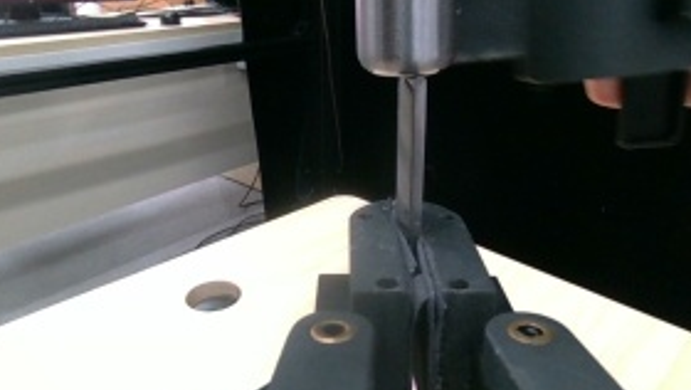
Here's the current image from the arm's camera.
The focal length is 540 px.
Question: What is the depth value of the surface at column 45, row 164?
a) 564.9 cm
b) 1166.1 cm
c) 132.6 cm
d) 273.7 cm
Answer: c

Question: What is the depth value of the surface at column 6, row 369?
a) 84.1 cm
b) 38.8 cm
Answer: b

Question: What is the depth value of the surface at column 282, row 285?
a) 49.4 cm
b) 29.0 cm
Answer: a

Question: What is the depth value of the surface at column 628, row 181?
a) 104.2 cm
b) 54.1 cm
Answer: a

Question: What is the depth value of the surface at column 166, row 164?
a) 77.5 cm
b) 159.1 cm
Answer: b

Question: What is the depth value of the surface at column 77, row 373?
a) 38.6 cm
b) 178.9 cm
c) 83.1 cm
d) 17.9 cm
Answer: a

